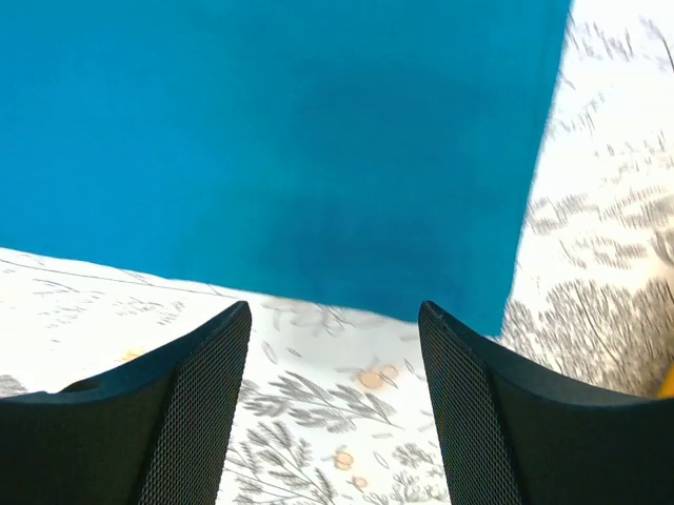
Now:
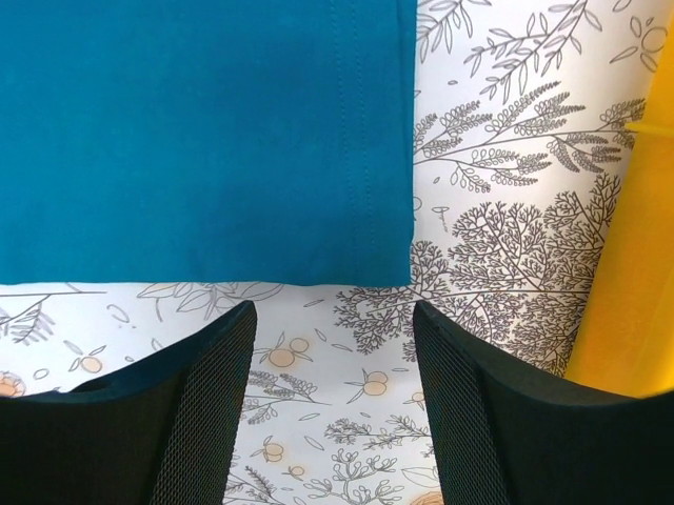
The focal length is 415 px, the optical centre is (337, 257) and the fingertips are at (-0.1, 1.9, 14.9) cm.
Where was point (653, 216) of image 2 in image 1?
out of view
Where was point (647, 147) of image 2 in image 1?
out of view
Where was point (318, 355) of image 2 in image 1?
[403, 383]
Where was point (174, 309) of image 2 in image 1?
[291, 322]
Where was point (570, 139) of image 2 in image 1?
[669, 238]
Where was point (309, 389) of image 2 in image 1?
[388, 412]
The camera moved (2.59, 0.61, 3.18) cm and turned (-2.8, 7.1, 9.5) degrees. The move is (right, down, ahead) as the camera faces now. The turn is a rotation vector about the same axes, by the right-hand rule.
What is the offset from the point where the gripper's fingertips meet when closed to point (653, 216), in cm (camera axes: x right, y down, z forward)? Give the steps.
In image 1: out of view, so can't triangulate
Depth by eye ≈ 13.8 cm
Right of the camera ≈ 10.7 cm
Down from the camera ≈ -1.4 cm
Offset = (right, down, depth) - fingertips = (10.7, -1.4, 13.8) - (-0.1, 1.9, 14.9) = (10.8, -3.3, -1.1) cm
If I closed now, would that point be between the fingertips? no
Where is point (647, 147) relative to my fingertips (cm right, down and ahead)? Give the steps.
In image 1: out of view, so can't triangulate
Depth by eye ≈ 14.2 cm
Right of the camera ≈ 10.8 cm
Down from the camera ≈ -3.8 cm
Offset = (right, down, depth) - fingertips = (10.8, -3.8, 14.2) - (-0.1, 1.9, 14.9) = (10.9, -5.7, -0.7) cm
If I closed now, would that point be between the fingertips? no
